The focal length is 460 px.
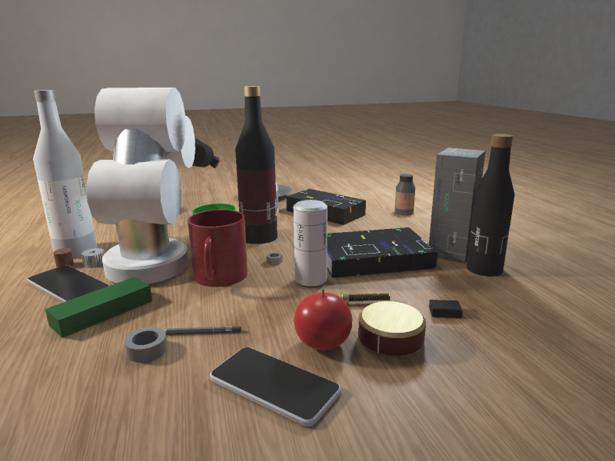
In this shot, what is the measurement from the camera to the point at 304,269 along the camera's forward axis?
28.48 inches

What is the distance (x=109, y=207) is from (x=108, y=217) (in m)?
0.023

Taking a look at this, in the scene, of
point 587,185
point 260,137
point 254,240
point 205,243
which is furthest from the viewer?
point 587,185

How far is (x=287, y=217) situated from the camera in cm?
107.6

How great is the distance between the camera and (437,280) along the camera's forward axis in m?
0.758

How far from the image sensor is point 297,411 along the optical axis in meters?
0.463

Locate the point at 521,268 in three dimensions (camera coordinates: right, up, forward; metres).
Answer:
(0.374, -0.066, 0.796)

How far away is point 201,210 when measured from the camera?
2.807 feet

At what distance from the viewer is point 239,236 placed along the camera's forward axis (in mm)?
736

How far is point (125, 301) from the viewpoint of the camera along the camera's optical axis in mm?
665

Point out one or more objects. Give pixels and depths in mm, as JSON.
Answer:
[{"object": "bottle", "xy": [256, 174], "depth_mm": 867}, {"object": "can", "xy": [310, 243], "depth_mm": 706}]

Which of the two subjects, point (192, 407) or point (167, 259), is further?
point (167, 259)

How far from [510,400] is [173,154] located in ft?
2.388

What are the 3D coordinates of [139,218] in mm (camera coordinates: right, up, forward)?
(-270, 19, 734)

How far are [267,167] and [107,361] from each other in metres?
0.455

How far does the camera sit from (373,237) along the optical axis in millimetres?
859

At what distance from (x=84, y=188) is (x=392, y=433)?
695 millimetres

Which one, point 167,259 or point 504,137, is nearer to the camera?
point 504,137
